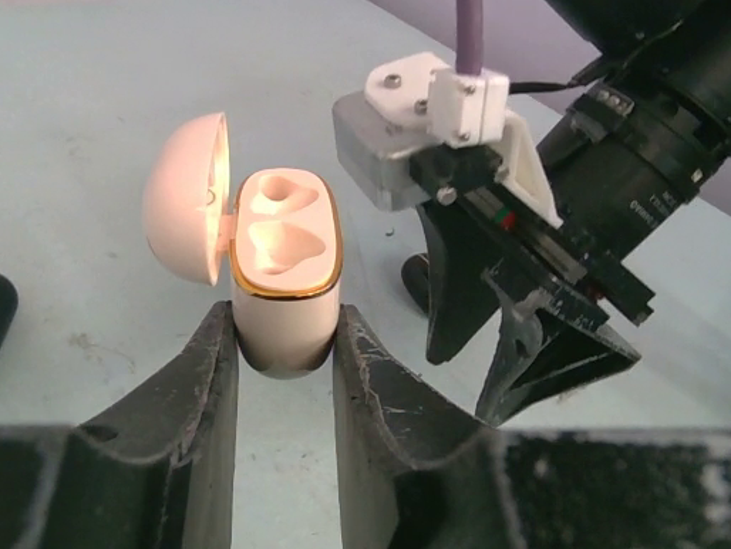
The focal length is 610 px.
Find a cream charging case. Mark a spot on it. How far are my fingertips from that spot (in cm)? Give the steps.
Where the fingertips would meet: at (292, 318), depth ≈ 14.9 cm
Cream charging case: at (275, 233), depth ≈ 13.1 cm
Ahead = object depth − fingertip depth = 13.1 − 14.9 = -1.8 cm
Right of the fingertips ≈ -0.3 cm
Down from the fingertips ≈ -2.0 cm
Distance = √(ahead² + right² + down²) = √((-1.8)² + (-0.3)² + (-2.0)²) = 2.7 cm
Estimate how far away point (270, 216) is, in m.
0.13
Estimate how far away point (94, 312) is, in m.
0.35
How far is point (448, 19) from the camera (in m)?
0.83
